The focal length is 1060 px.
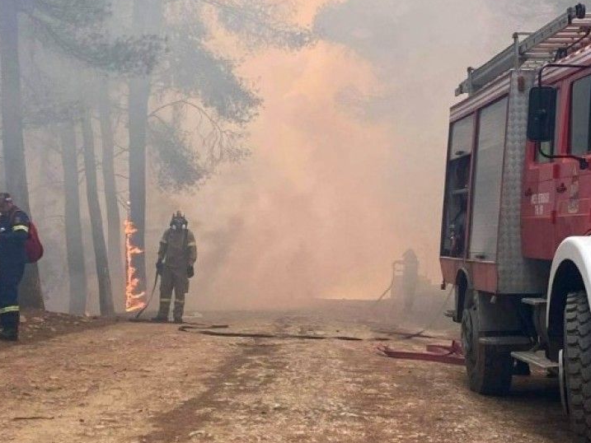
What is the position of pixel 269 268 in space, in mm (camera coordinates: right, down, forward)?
(-1205, 2165, 48278)

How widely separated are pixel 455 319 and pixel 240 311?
15819 millimetres

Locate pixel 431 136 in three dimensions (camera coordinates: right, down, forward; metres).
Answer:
(6.12, -3.84, 47.60)

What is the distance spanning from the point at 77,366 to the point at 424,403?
161 inches

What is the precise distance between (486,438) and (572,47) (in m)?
3.47

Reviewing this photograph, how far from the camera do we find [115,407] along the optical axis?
834 cm

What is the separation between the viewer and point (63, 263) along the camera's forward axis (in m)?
39.1

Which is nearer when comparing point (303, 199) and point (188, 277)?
point (188, 277)

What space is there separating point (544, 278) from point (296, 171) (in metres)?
43.9

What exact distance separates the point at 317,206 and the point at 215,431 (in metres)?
45.5

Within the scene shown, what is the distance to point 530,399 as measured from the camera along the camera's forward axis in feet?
31.4

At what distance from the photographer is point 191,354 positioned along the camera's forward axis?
12510 millimetres

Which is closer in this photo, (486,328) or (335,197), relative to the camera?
(486,328)

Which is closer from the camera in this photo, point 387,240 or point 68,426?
point 68,426

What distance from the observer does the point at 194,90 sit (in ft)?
98.5

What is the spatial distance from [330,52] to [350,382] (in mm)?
35507

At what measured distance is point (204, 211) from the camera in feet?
169

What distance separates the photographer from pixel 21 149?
62.2ft

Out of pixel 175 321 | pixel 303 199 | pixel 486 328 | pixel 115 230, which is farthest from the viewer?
pixel 303 199

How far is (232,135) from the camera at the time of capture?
31.2 meters

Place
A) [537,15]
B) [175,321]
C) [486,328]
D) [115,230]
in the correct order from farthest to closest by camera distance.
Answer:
[115,230]
[537,15]
[175,321]
[486,328]

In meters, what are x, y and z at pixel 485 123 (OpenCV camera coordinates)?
(1.77, -0.91, 9.89)

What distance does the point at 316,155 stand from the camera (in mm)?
52409
